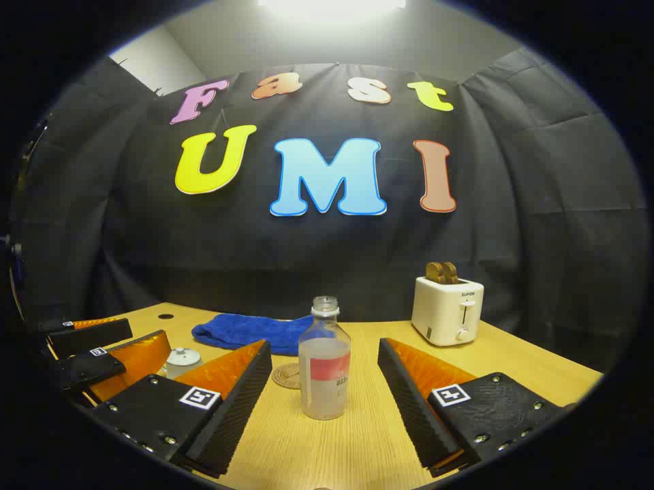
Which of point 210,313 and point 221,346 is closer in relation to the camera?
point 221,346

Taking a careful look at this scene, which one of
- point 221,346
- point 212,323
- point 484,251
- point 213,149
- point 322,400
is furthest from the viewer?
point 213,149

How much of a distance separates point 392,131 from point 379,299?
2.128 feet

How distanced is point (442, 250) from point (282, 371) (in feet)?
1.870

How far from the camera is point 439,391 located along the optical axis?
5.9cm

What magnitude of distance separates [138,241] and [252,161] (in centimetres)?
58.2

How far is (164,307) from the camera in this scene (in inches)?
23.91

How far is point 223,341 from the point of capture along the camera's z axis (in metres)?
0.386

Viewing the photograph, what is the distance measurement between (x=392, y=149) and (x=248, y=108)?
619 millimetres

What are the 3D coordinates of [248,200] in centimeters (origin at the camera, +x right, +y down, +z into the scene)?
(-24.8, -16.3, 65.0)

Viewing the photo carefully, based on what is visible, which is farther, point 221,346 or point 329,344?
point 221,346

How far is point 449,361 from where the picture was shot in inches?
11.98

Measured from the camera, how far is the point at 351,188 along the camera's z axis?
0.634 m

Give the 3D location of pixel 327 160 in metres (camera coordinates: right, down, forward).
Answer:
(0.002, -0.312, 0.655)

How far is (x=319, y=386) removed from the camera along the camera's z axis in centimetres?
17.4

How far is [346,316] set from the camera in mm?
612

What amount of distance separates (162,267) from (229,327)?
44.9 centimetres

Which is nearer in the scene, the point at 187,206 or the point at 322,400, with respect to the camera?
the point at 322,400

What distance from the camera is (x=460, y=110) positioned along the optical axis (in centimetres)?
64.5

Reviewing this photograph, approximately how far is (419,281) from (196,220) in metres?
0.736

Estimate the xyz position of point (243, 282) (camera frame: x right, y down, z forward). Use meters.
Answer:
(-0.262, 0.131, 0.637)

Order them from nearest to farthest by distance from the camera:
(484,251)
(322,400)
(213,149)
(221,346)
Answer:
(322,400) < (221,346) < (484,251) < (213,149)

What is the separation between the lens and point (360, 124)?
2.174ft
